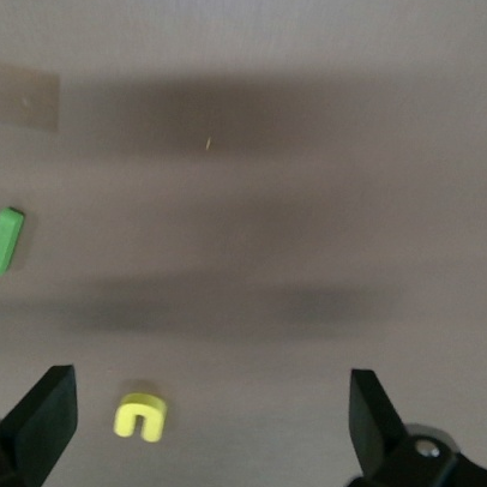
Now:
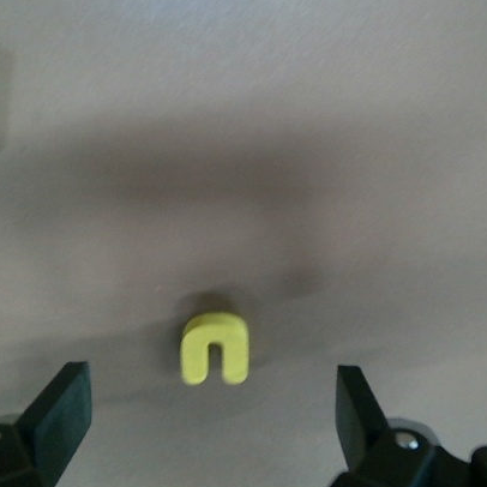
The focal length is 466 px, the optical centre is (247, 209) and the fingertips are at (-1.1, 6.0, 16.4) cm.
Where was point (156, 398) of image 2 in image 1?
[95, 439]
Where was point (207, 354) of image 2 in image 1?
[134, 421]
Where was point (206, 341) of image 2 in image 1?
[135, 412]
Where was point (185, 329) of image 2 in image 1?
[121, 402]
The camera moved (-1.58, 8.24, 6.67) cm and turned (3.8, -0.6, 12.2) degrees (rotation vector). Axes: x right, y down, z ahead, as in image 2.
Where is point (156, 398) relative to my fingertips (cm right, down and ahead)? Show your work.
In image 1: (95, 439)
Lens distortion: small
Corrected for the turn = (95, 439) rotated by (-3.8, 0.6, -12.2) degrees = (152, 506)
Shift in y = 506 - 398 = 108 px
Pixels from centre = 506 - 209 = 297 px
Depth = (focal length * move down - pixels from centre * move ahead) / shift = (466 * 8.24 - 297 * 6.67) / 108 = (3839.84 - 1980.99) / 108 = 1858.85 / 108 = 17.2 cm
Right of the camera = (x - centre x) * depth / focal length = (156 - 247) * 17.2 / 466 = -3.4 cm
Down from the camera = (y - centre y) * depth / focal length = (398 - 209) * 17.2 / 466 = 7.0 cm
From the fingertips = (right, down, depth) - fingertips = (-3.4, 7.0, 17.2) - (-1.1, 6.0, 16.4) = (-2.3, 1.0, 0.8) cm
Between the fingers? maybe
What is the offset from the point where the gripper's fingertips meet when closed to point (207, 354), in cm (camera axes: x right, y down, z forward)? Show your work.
In image 1: (134, 421)
Lens distortion: small
Corrected for the turn = (134, 421) rotated by (-3.8, 0.6, -12.2) degrees = (187, 478)
Shift in y = 478 - 354 = 124 px
Pixels from centre = 478 - 209 = 269 px
Depth = (focal length * move down - pixels from centre * move ahead) / shift = (466 * 8.24 - 269 * 6.67) / 124 = (3839.84 - 1794.23) / 124 = 2045.61 / 124 = 16.5 cm
Right of the camera = (x - centre x) * depth / focal length = (207 - 247) * 16.5 / 466 = -1.4 cm
Down from the camera = (y - centre y) * depth / focal length = (354 - 209) * 16.5 / 466 = 5.1 cm
From the fingertips = (right, down, depth) - fingertips = (-1.4, 5.1, 16.5) - (-1.1, 6.0, 16.4) = (-0.3, -0.9, 0.1) cm
Between the fingers? yes
